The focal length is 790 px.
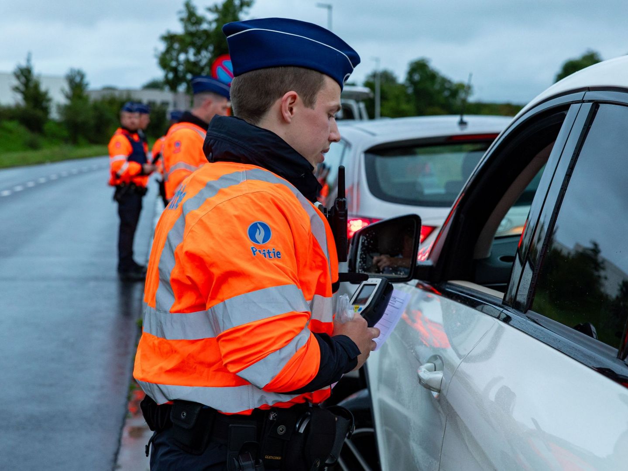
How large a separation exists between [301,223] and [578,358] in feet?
2.13

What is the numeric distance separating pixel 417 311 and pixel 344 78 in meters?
0.83

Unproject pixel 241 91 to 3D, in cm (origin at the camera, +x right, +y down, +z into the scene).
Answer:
(-18, -35, 191)

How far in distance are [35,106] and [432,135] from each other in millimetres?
60000

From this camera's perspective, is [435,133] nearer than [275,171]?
No

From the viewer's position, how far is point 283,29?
186 centimetres

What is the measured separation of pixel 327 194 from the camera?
623 cm

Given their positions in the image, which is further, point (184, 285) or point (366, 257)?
point (366, 257)

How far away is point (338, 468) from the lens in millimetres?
4069

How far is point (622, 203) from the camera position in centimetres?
152

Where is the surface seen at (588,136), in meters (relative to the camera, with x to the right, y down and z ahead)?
(0.58, -0.21, 1.68)

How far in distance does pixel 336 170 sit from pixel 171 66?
59.1 feet

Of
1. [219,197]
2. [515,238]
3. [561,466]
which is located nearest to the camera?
[561,466]

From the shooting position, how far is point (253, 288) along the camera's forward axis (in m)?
1.62

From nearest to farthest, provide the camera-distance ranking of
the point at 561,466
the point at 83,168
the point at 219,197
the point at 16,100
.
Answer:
the point at 561,466, the point at 219,197, the point at 83,168, the point at 16,100

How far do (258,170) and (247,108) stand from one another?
180 millimetres

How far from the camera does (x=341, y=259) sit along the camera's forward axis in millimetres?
2109

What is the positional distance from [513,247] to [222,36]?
66.8ft

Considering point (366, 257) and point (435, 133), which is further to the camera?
point (435, 133)

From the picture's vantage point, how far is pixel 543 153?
2.21 metres

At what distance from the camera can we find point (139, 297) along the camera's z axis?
8369 mm

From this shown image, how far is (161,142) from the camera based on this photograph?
9368 mm

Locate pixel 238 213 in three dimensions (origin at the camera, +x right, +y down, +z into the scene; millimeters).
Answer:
(-159, -46, 1673)
